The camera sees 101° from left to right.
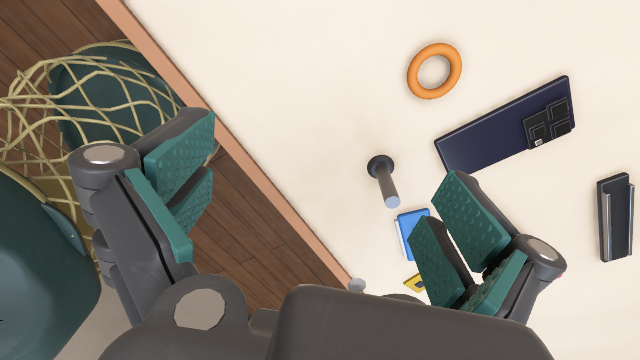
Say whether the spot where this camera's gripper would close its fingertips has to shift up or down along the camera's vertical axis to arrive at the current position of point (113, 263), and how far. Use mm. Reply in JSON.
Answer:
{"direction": "down", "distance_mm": 25}

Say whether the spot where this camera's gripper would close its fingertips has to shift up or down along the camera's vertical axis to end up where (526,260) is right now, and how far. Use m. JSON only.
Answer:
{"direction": "down", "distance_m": 0.024}

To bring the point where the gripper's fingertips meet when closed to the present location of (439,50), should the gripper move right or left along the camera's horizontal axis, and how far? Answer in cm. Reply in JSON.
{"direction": "right", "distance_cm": 12.4}

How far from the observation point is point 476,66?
0.297 meters

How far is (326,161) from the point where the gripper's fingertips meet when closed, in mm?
233

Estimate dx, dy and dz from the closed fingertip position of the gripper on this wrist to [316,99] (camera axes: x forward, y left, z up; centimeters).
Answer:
(18.5, 0.7, 10.0)

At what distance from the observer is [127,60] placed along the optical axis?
0.844 m

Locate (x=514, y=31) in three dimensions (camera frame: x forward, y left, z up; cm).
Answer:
(27.8, -20.5, 15.6)

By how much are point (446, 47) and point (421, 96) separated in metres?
0.053

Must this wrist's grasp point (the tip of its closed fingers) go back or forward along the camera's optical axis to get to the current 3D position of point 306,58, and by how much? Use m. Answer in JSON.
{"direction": "forward", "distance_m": 0.160}

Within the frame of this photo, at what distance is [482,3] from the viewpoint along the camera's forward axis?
265mm

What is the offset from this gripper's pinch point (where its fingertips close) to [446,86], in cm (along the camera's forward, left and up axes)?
(16.3, -14.1, 10.9)

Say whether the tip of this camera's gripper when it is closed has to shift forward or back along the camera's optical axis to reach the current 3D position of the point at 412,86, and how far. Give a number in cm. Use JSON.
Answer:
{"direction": "forward", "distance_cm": 16.4}

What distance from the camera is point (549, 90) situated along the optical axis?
0.301m

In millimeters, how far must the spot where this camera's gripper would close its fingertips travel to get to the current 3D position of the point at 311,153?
229

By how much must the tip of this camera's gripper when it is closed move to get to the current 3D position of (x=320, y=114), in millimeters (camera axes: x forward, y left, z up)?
(195, 2, 85)

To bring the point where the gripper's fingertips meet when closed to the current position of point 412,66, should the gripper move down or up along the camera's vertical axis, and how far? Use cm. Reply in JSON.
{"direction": "up", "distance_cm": 12.7}

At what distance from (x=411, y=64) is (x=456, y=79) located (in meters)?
0.054

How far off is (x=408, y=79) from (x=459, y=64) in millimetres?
54

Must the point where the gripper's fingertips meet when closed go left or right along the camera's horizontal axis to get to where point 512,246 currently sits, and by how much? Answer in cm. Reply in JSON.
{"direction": "right", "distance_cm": 6.4}
